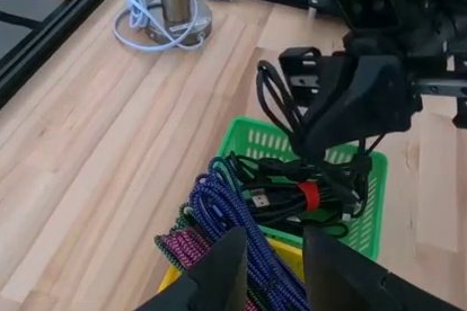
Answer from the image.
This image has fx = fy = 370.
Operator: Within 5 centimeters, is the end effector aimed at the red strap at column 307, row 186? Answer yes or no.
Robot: No.
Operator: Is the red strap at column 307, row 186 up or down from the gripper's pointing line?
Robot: down
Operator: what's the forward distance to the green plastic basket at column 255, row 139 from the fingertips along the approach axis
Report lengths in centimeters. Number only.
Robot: 26.6
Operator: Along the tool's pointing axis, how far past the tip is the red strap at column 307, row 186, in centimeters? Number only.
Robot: 21.5
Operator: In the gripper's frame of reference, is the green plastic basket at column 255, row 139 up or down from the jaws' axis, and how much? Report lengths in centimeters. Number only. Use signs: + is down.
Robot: 3.0
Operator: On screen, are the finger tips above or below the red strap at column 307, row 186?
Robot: Below.
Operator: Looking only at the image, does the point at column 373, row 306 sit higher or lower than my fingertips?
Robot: Lower.
